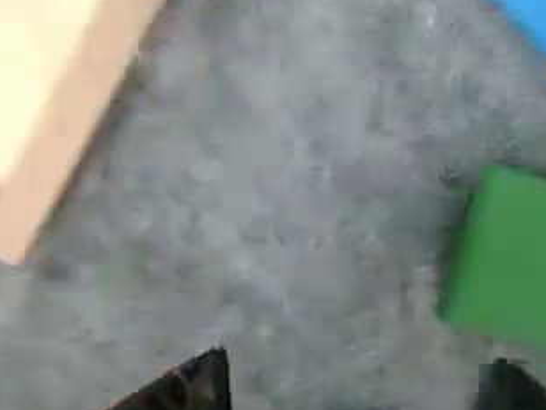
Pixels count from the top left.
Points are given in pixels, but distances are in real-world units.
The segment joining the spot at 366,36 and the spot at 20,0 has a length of 6.9cm.
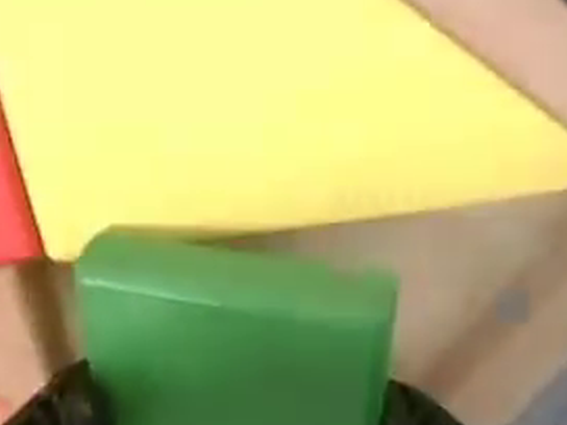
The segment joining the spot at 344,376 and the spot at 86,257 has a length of 3.2cm.
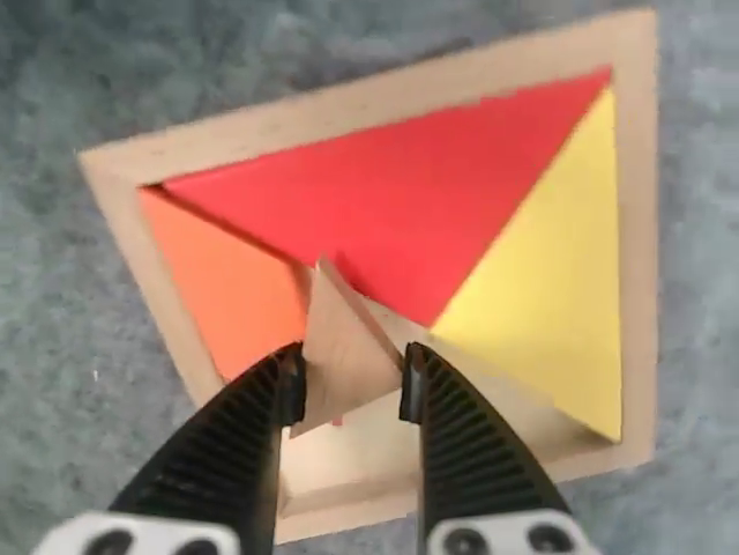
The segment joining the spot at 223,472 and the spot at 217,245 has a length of 5.1cm.
